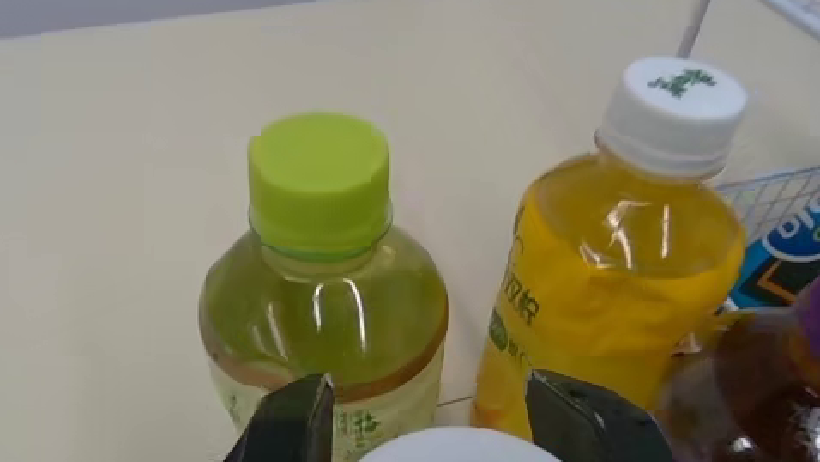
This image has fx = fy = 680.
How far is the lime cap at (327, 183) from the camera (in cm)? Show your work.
Physical size: about 2.8 cm
Opposite edges: (249, 183), (388, 183)
Size in pixels = 388 - 249 = 139 px
Distance from the camera = focal length * physical size / size in pixels = 680 * 2.8 / 139 = 13.7 cm
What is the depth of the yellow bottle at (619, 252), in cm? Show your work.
Physical size: about 5.7 cm
Opposite edges: (515, 227), (733, 280)
Size in pixels = sqrt((733 - 515)^2 + (280 - 227)^2) = 224 px
Distance from the camera = focal length * physical size / size in pixels = 680 * 5.7 / 224 = 17.3 cm
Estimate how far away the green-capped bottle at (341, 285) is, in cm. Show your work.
Physical size: about 5.7 cm
Opposite edges: (204, 341), (425, 252)
Size in pixels = sqrt((425 - 204)^2 + (341 - 252)^2) = 238 px
Distance from the camera = focal length * physical size / size in pixels = 680 * 5.7 / 238 = 16.3 cm
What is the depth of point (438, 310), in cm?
16.2
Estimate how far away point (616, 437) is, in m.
0.076
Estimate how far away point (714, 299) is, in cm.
17.0
